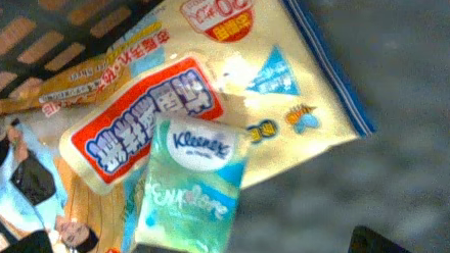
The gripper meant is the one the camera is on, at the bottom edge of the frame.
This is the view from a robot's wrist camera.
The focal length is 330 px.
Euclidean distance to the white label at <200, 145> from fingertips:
0.082 m
